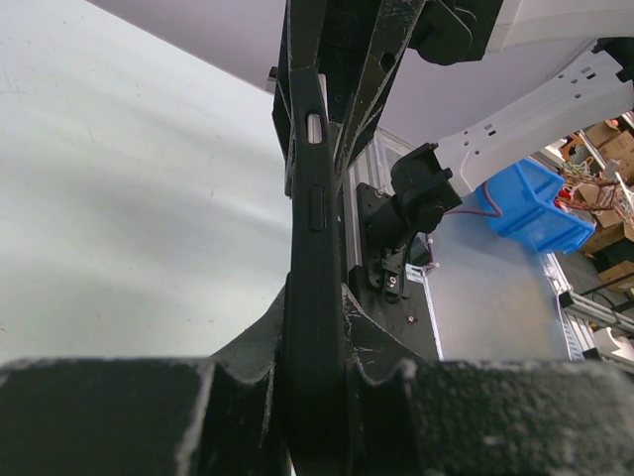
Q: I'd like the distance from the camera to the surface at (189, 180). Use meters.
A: 0.459 meters.
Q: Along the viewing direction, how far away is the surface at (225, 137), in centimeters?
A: 53.9 centimeters.
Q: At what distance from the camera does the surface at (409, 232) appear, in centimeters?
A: 52.9 centimeters.
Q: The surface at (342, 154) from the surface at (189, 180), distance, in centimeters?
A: 29.7 centimeters.
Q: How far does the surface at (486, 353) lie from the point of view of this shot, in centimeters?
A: 56.6 centimeters.
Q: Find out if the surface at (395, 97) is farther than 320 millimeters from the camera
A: Yes.
